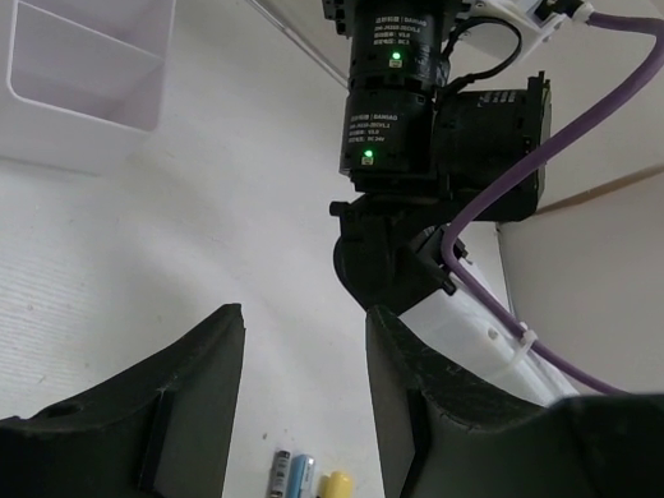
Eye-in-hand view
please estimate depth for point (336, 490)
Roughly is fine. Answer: 428 mm.
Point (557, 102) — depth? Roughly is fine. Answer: 782 mm.
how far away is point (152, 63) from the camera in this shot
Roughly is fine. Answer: 331 mm.
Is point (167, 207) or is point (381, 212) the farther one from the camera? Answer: Point (167, 207).
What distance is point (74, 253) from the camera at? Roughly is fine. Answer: 337 mm.
